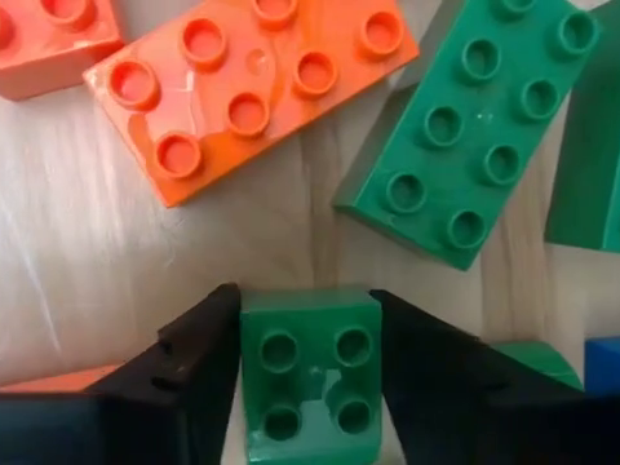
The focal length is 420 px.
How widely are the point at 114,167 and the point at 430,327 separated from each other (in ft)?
0.248

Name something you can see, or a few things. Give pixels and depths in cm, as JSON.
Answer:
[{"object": "long green eight-stud brick", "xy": [472, 140], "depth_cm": 8.8}, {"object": "long orange-red eight-stud brick", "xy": [249, 88], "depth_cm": 7.7}]

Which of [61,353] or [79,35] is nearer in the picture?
[79,35]

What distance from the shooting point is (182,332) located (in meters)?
0.075

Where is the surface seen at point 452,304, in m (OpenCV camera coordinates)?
(0.037, 0.019, 0.113)

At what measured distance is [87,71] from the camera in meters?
0.074

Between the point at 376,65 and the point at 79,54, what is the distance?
0.188 feet

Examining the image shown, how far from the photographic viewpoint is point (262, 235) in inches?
3.95

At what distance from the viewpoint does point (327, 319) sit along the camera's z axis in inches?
3.46

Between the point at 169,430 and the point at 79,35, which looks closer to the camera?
the point at 169,430

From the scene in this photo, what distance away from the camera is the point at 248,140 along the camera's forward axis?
0.082m

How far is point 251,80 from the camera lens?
7.8 centimetres

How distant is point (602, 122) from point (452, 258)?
0.049 m

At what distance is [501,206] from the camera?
9.2cm

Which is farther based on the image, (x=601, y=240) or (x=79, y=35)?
(x=601, y=240)

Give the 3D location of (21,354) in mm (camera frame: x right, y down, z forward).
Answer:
(-67, 28, 91)

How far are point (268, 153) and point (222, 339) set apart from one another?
0.045 meters

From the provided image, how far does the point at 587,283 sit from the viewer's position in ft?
0.396
